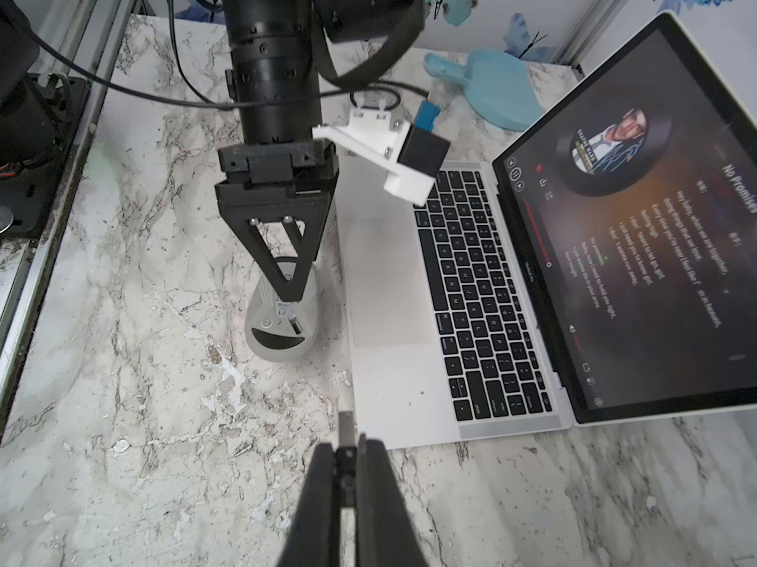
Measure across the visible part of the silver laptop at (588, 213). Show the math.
True span ~ 30.7 cm
Opposite edges: (574, 90), (613, 420)
Span in pixels = sqrt((613 - 574)**2 + (420 - 90)**2) = 332 px
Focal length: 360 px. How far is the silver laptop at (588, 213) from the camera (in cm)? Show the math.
Distance from the camera = focal length * true span / span in pixels = 360 * 30.7 / 332 = 33.3 cm
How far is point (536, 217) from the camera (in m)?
0.404
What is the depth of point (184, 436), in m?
0.297
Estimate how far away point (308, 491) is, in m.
0.076
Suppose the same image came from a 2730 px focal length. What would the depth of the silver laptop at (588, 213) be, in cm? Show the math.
Distance from the camera = focal length * true span / span in pixels = 2730 * 30.7 / 332 = 252.4 cm
